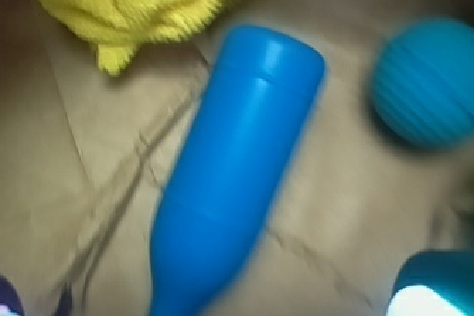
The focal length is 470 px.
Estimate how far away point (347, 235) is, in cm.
15.6
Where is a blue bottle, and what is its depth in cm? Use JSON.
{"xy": [268, 75], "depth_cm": 13.1}
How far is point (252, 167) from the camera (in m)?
0.131
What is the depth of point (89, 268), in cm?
15.4
